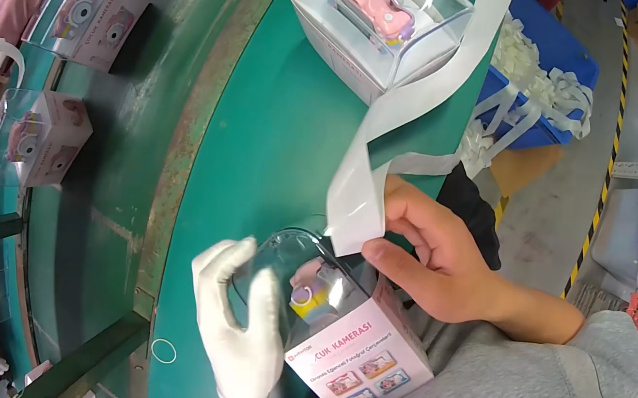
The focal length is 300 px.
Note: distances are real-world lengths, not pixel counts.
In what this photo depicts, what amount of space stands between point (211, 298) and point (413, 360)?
167 mm

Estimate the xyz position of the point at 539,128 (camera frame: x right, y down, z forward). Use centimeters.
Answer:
(66.1, -24.2, 71.1)

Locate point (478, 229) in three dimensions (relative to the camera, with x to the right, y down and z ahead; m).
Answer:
(0.246, 0.041, 0.413)

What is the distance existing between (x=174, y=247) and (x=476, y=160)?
102.3 centimetres

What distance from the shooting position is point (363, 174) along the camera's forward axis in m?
0.19

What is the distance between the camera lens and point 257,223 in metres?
0.36

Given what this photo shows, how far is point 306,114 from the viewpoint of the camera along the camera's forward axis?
1.162 ft

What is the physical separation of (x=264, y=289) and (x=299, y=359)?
0.07 metres

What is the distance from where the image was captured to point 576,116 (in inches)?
27.02

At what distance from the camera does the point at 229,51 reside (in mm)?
360

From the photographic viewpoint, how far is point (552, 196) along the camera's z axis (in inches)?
41.43

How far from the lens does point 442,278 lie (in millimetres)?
186

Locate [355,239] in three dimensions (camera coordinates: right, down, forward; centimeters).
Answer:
(2.4, 2.6, 19.3)

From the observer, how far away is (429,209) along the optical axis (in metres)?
0.19

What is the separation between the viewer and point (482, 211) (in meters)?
0.43

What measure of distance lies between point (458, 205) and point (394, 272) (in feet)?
0.91

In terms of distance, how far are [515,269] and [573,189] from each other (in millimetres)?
511

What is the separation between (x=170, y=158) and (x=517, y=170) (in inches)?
49.10
